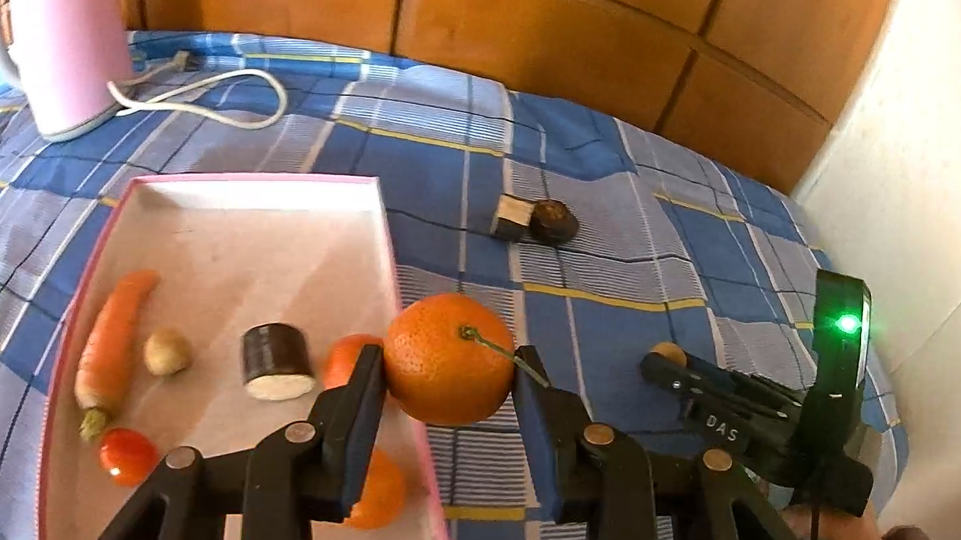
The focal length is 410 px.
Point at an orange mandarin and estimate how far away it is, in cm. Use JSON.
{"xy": [447, 365], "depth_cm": 10.1}
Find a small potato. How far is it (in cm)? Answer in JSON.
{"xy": [168, 351], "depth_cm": 16.3}
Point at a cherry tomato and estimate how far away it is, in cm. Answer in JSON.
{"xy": [127, 457], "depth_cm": 12.1}
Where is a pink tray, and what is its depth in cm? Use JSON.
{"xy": [253, 186], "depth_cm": 25.8}
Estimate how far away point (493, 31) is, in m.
0.44
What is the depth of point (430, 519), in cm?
14.2
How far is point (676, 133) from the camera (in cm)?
52.9
